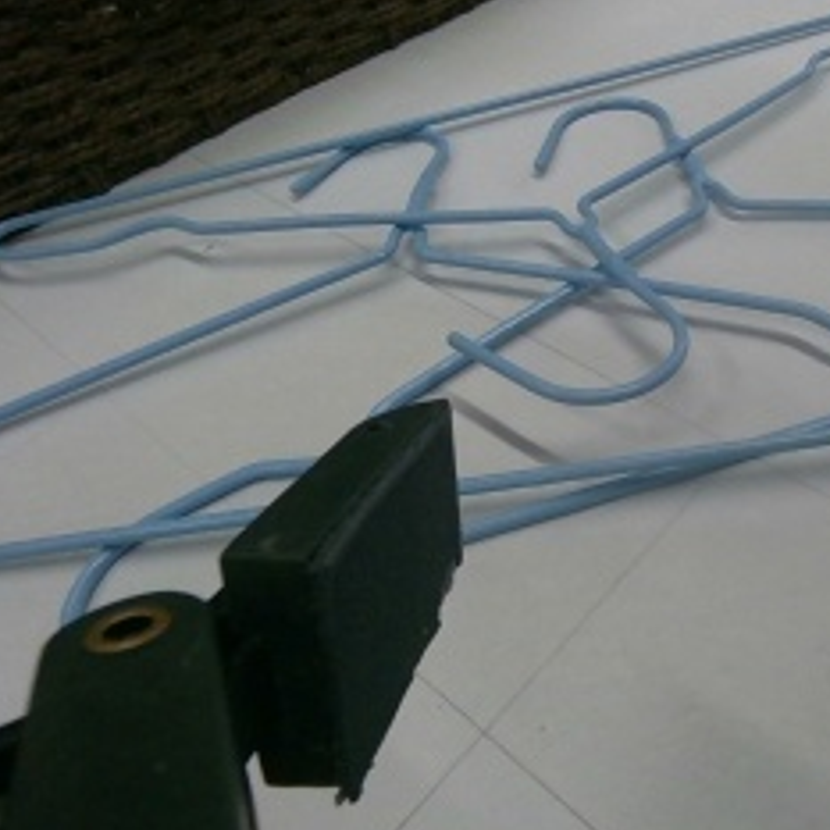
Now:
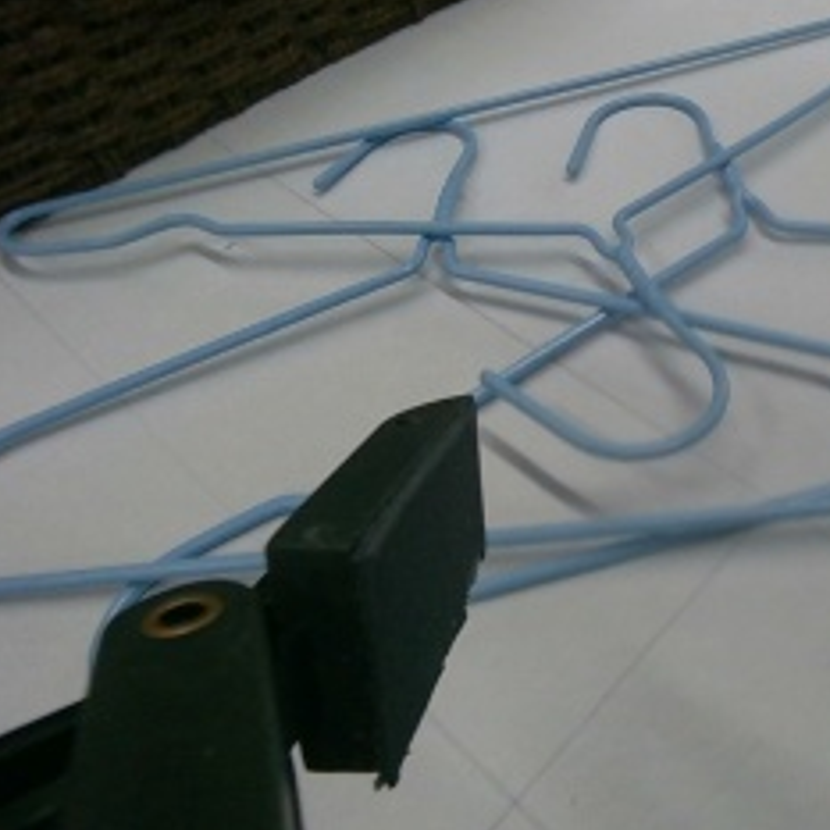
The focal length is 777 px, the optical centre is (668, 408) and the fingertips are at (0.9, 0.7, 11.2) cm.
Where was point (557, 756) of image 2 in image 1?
[526, 688]
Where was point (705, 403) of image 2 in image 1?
[665, 356]
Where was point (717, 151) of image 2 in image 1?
[677, 142]
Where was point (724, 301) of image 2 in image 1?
[687, 270]
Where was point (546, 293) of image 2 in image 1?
[515, 272]
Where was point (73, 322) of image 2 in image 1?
[53, 320]
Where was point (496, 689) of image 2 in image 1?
[467, 628]
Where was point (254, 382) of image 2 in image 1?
[230, 365]
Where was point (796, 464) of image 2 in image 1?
[757, 413]
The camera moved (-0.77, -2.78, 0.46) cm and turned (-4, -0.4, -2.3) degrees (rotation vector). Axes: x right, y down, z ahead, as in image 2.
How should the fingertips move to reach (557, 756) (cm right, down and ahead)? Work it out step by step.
Same point in image 1: (526, 688)
Lens distortion: small
Corrected for the turn = (526, 688) rotated by (4, 0.4, 2.3) degrees = (525, 622)
Parallax in y = 622 − 756 = -134 px
Pixels from centre = 622 − 408 = 214 px
Depth = (focal length × move down − pixels from centre × move ahead) ÷ parallax = (777 × (-2.78) − 214 × 0.46) ÷ (-134) = (-2160.06 − 98.44) ÷ (-134) = -2258.5 ÷ (-134) = 16.9 cm
Right of the camera = (x − centre x) × depth ÷ focal length = (557 − 668) × 16.9 ÷ 777 = -2.4 cm
Down from the camera = (y − centre y) × depth ÷ focal length = (756 − 408) × 16.9 ÷ 777 = 7.6 cm
Offset = (right, down, depth) − fingertips = (-2.4, 7.6, 16.9) − (0.9, 0.7, 11.2) = (-3.3, 6.9, 5.7) cm
If I closed now, would that point be between the fingertips? no
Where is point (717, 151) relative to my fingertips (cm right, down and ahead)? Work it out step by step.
Same point in image 1: (677, 142)
Lens distortion: small
Corrected for the turn = (677, 142) rotated by (4, 0.4, 2.3) degrees = (695, 80)
Parallax in y = 80 − 151 = -71 px
Pixels from centre = 80 − 408 = -328 px
Depth = (focal length × move down − pixels from centre × move ahead) ÷ parallax = (777 × (-2.78) − (-328) × 0.46) ÷ (-71) = (-2160.06 − (-150.88)) ÷ (-71) = -2009.18 ÷ (-71) = 28.3 cm
Right of the camera = (x − centre x) × depth ÷ focal length = (717 − 668) × 28.3 ÷ 777 = 1.8 cm
Down from the camera = (y − centre y) × depth ÷ focal length = (151 − 408) × 28.3 ÷ 777 = -9.4 cm
Offset = (right, down, depth) − fingertips = (1.8, -9.4, 28.3) − (0.9, 0.7, 11.2) = (0.9, -10.1, 17.1) cm
If I closed now, would that point be between the fingertips? no
